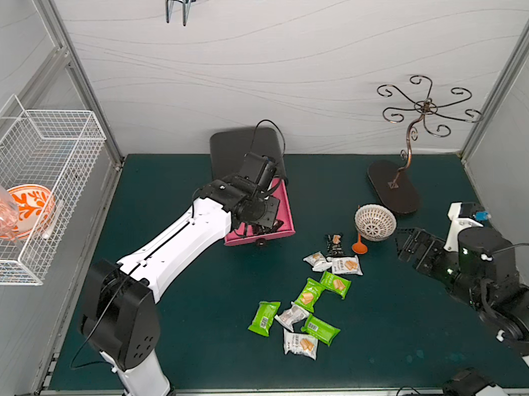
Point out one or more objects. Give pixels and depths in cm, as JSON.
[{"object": "orange patterned bowl", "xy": [35, 204], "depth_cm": 68.6}, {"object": "black metal jewelry stand", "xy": [400, 198], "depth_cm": 111.0}, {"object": "green cookie packet", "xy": [307, 298], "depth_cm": 91.1}, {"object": "green cookie packet", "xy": [261, 323], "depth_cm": 85.6}, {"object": "white cookie packet bottom", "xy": [299, 344], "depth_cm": 82.7}, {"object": "white cookie packet", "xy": [295, 314], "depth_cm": 87.6}]
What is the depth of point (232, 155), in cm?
103.1
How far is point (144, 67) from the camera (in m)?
1.02
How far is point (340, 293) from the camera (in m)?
0.92
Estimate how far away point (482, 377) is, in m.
0.67
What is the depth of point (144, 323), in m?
0.46
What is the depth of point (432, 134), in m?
0.82
